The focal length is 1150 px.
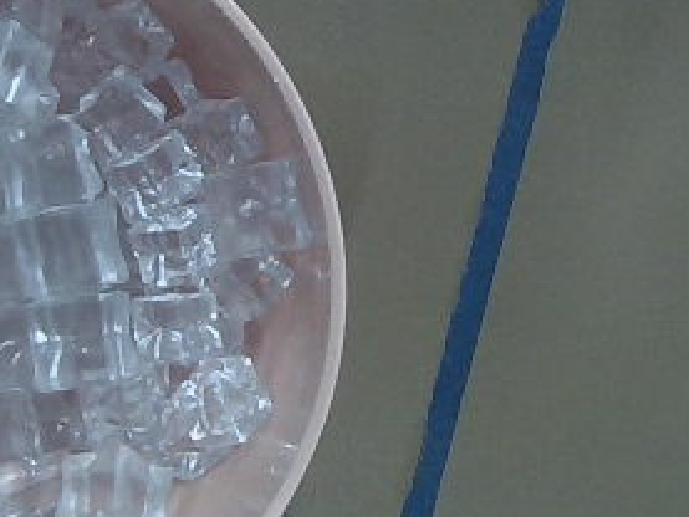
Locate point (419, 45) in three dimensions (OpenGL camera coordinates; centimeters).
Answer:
(2.4, 6.8, -36.3)

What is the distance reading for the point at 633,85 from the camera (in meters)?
0.364

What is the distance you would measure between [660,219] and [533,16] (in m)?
0.077

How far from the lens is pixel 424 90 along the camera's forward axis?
364 millimetres

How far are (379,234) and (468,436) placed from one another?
0.071 meters

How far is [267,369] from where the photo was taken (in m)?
0.322

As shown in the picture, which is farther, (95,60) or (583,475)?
(583,475)

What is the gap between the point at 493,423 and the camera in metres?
0.373

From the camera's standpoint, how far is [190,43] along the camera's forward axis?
308 mm

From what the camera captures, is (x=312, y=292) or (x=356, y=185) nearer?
(x=312, y=292)

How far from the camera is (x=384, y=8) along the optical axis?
0.362 meters

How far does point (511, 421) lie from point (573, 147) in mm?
90

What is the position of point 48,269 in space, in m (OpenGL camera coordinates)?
(-0.079, -0.003, -0.309)

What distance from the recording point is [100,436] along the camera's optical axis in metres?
0.321

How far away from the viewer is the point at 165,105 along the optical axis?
321mm

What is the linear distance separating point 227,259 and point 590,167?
0.411 ft

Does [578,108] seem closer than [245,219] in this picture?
No

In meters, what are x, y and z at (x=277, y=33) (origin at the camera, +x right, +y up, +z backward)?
(-0.021, 0.072, -0.363)

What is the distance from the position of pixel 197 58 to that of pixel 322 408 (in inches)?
4.06

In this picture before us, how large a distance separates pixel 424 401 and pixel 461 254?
0.049 meters

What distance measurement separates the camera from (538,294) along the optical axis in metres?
0.370
